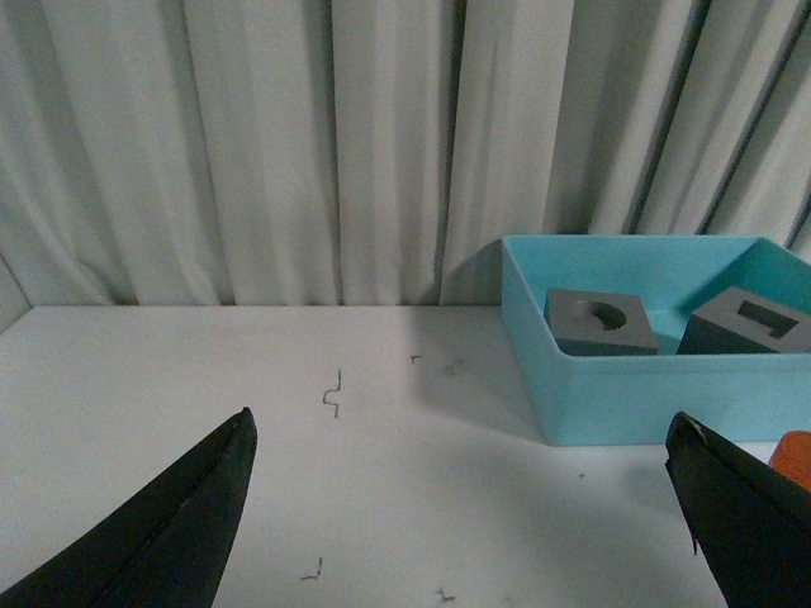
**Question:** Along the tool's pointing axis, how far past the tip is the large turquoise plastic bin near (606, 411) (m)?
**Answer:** 0.240 m

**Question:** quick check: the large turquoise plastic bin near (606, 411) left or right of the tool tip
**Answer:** right

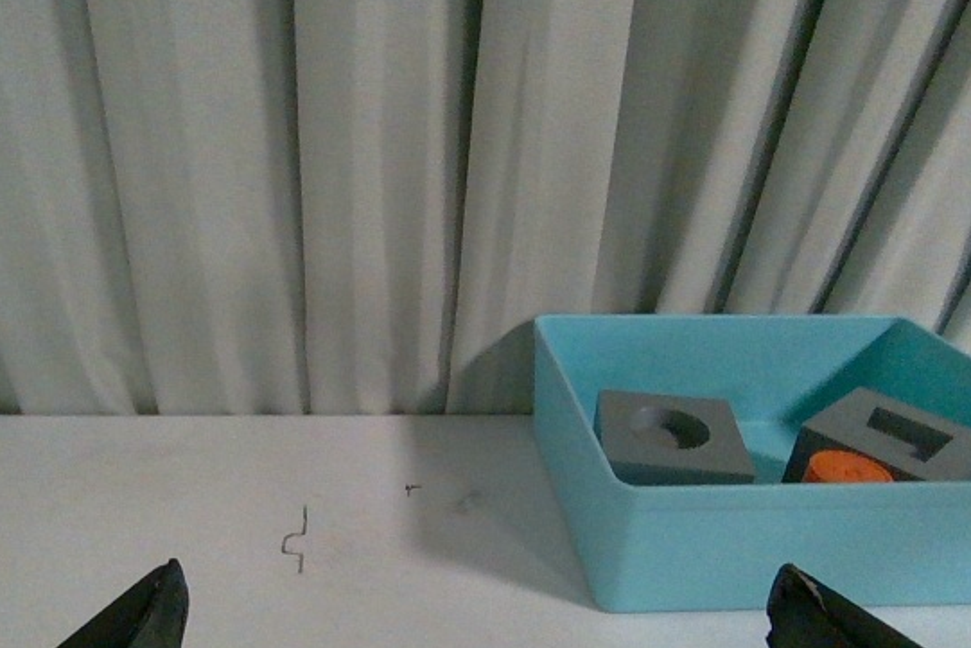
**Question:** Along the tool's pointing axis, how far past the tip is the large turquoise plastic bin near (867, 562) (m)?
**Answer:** 0.245 m

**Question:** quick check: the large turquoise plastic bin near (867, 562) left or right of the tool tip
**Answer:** right

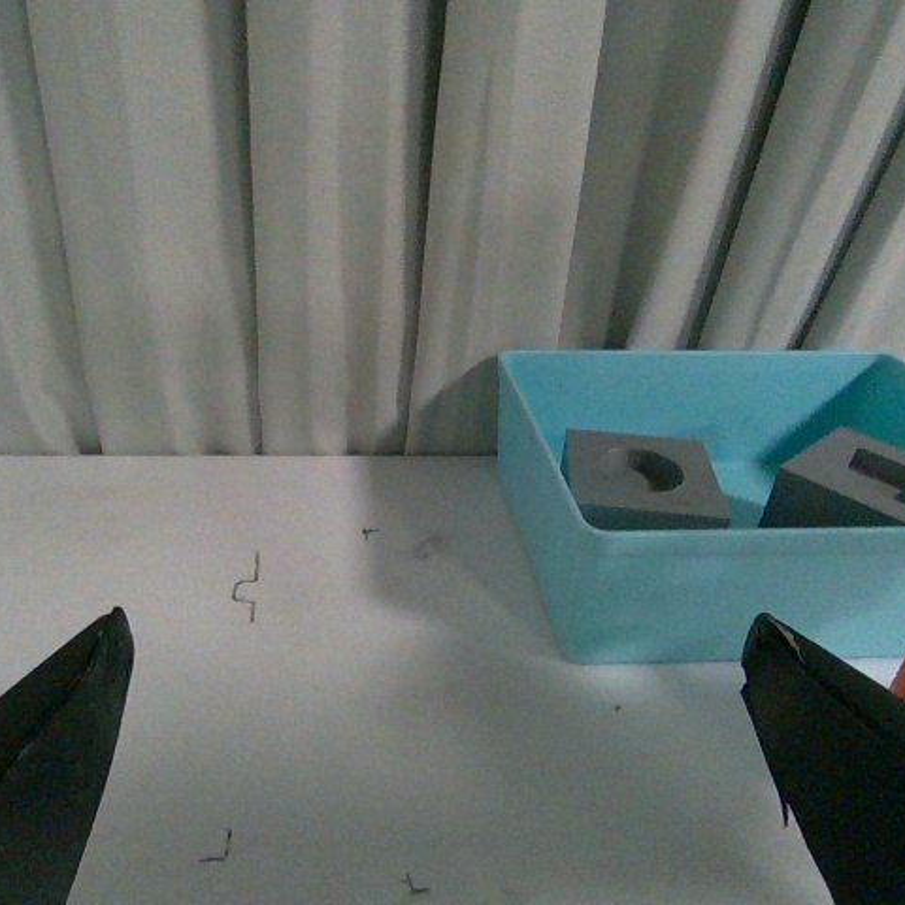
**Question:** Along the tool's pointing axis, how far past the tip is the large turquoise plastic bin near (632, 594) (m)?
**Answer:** 0.236 m

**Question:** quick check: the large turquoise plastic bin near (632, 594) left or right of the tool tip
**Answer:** right

